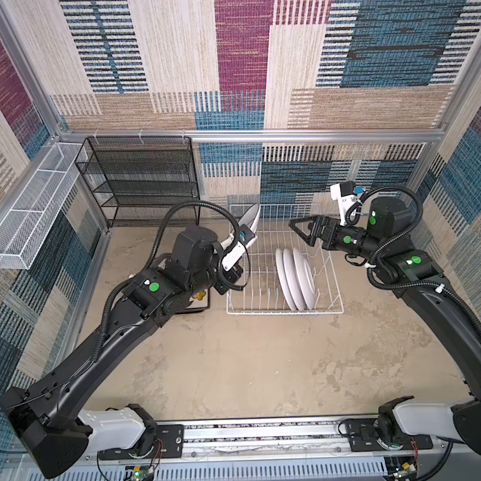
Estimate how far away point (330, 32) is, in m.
0.76
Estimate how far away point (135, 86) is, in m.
0.85
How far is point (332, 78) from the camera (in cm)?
84.7
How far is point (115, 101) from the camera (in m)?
0.88
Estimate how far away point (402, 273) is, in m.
0.51
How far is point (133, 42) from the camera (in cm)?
76.4
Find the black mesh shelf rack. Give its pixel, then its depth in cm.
(137, 181), 111.7 cm
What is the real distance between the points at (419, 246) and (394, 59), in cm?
63.7
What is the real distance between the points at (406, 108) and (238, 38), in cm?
54.1
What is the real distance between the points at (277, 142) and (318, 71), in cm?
24.4
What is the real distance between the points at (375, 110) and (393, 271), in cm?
63.0
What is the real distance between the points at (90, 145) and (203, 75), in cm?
41.4
